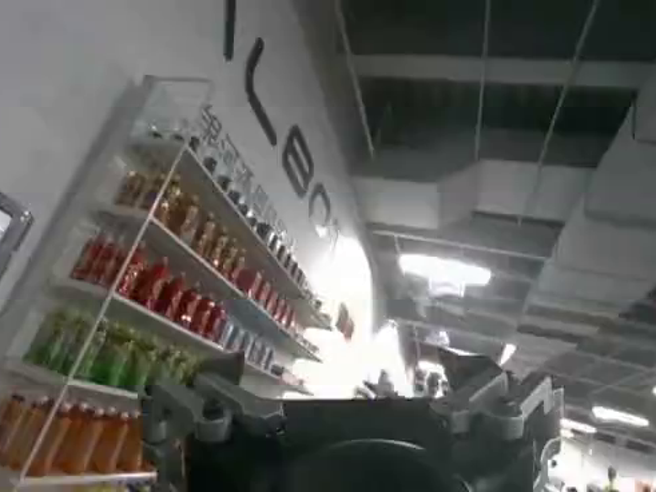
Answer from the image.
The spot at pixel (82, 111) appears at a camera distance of 170 centimetres.
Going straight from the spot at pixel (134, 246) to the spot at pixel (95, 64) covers 77 centimetres.
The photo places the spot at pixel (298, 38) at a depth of 345 centimetres.
